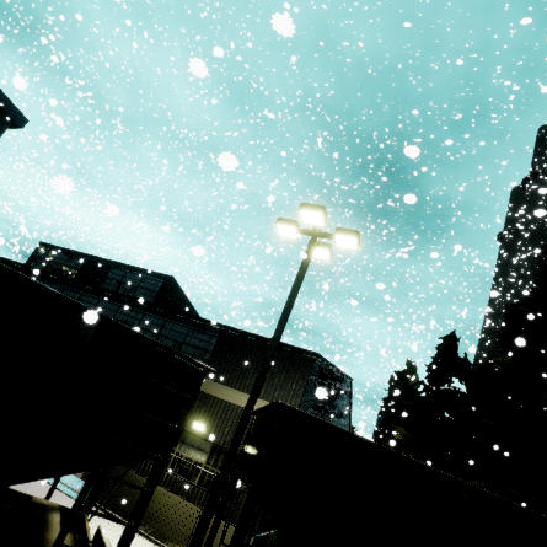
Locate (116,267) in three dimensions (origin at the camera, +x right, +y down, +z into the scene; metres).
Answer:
(-9.37, -0.36, 22.77)

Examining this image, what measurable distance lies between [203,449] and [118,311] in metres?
7.48

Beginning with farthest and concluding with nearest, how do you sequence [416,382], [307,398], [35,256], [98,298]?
[416,382], [35,256], [98,298], [307,398]

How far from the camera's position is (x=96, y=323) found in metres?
4.33

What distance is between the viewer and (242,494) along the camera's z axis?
12634 mm

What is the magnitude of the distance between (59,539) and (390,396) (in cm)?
2675

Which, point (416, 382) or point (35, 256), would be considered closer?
point (35, 256)

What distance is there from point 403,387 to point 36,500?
1001 inches

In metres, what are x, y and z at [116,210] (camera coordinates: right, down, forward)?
(-2.24, -0.89, 5.45)

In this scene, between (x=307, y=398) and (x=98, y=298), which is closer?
(x=307, y=398)

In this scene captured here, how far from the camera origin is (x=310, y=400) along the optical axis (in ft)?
50.2

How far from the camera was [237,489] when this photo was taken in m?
12.8

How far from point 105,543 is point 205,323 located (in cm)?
1053

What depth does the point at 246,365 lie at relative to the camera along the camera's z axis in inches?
584

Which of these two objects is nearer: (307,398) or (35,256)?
(307,398)

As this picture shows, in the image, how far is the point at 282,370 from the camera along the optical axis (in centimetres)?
1445

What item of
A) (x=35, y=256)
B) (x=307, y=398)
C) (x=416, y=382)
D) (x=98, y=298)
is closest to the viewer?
(x=307, y=398)

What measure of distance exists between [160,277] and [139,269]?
157 cm

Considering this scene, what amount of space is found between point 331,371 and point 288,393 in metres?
4.79

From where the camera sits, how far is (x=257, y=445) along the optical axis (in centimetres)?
578

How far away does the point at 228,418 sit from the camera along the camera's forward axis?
1397 cm

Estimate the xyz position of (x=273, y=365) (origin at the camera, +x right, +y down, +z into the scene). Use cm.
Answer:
(-3, 345, 1461)

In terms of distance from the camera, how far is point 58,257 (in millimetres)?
24356
